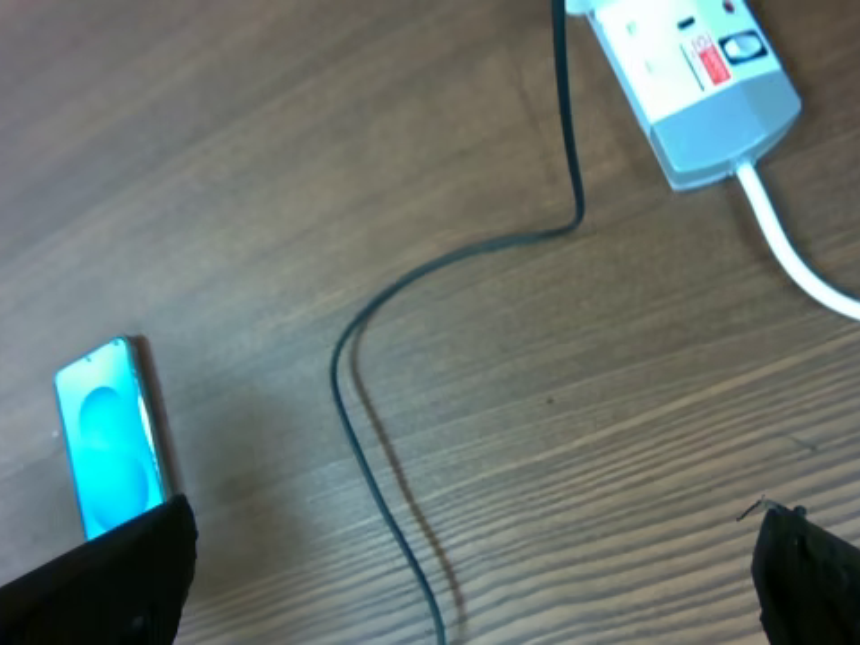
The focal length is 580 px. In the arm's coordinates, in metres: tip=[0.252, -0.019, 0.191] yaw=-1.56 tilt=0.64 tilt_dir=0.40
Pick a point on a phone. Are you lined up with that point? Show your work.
Phone: at (101, 386)
Where the gripper would land if lowered vertically: (588, 454)
Gap right in the picture: about -0.311 m
Gap up in the picture: about 0.034 m
Picture right, in the arm's axes = (cos(yaw), sin(yaw)) = (cos(-1.56), sin(-1.56)) = (0.011, -1.000)
Picture up, in the arm's axes = (-sin(yaw), cos(yaw)) = (1.000, 0.011)
Move = gap right * picture right + gap up * picture up = -0.311 * (0.011, -1.000) + 0.034 * (1.000, 0.011) = (0.031, 0.311) m
New position = tip + move = (0.252, -0.019) + (0.031, 0.311) = (0.283, 0.292) m
Distance to move = sqrt(0.031^2 + 0.311^2) = 0.313 m
Lined up (within 0.02 m)? 0.313 >= 0.02, so no
